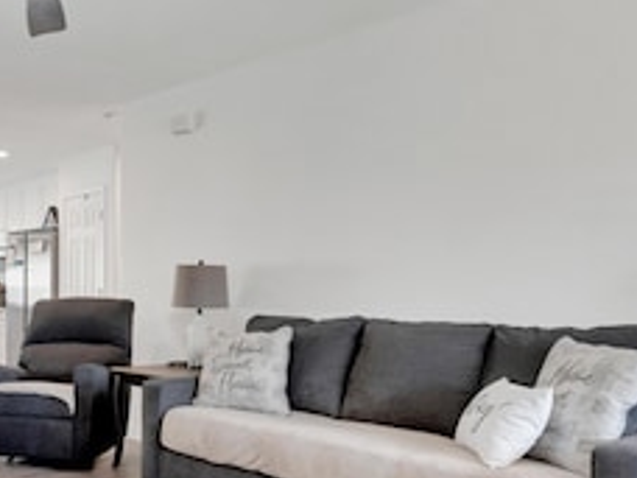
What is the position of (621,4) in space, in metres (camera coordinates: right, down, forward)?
(1.16, -0.93, 3.65)

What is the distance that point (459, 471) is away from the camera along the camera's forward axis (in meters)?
2.77

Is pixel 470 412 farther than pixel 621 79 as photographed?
No

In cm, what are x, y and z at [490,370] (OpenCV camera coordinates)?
(68, 57, 346)

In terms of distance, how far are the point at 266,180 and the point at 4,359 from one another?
5.13 meters

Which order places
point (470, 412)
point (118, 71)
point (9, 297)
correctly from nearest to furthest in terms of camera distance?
point (470, 412) → point (118, 71) → point (9, 297)

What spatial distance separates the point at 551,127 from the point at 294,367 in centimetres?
158

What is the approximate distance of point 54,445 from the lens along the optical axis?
164 inches

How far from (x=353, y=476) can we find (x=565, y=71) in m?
2.01

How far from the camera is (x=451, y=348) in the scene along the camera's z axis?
3605mm

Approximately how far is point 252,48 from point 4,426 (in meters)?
2.69

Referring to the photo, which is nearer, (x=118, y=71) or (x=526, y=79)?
(x=526, y=79)

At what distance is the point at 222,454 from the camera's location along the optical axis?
342 cm

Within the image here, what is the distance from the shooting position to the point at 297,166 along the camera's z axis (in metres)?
4.62

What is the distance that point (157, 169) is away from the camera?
17.8ft

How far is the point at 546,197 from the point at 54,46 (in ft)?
8.84

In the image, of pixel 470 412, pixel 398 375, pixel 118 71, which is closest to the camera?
pixel 470 412

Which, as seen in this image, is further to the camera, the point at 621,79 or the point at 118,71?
the point at 118,71

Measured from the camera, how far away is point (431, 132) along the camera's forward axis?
412cm

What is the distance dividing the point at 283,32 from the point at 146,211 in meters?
1.76

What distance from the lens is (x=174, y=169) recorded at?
17.4 ft

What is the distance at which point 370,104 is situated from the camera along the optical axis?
14.3ft

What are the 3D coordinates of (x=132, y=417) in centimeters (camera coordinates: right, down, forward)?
(-135, 130, 527)
